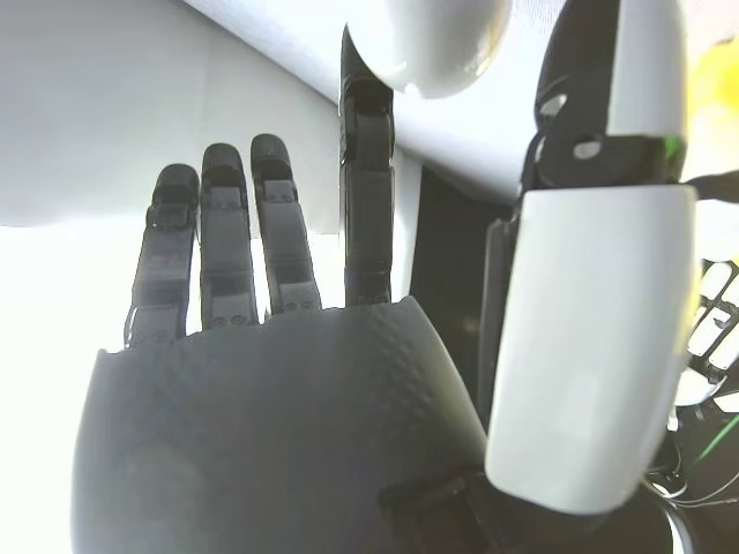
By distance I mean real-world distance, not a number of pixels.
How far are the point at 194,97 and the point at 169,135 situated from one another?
4.4 centimetres

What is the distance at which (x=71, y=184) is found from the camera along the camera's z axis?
237mm

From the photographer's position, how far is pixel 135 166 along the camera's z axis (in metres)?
0.270

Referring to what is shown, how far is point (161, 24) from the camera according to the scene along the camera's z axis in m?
0.278

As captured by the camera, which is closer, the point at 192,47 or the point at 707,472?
the point at 192,47

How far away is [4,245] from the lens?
0.210m

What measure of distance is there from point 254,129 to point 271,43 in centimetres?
7.8

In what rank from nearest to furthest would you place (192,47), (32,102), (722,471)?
(32,102) < (192,47) < (722,471)

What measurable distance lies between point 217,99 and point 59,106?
0.127 meters

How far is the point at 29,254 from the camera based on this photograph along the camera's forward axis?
0.221 m

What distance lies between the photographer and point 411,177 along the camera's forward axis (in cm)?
64.3

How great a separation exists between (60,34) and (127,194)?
0.109 metres

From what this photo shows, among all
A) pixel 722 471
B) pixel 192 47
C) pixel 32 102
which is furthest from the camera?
pixel 722 471

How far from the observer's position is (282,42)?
31.2 cm

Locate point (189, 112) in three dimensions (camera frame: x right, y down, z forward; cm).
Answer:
(-15.3, -15.6, 30.2)

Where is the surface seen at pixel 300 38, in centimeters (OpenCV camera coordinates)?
(-5.9, -21.7, 30.0)

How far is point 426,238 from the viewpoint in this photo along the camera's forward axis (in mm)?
743

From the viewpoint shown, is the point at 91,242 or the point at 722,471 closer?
the point at 91,242

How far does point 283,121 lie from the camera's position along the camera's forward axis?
38.6 centimetres

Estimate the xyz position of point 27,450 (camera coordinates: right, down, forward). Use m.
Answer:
(-0.233, 0.104, 0.233)

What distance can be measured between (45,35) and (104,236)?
0.434 feet

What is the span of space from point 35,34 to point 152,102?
78 mm

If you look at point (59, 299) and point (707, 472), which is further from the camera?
point (707, 472)
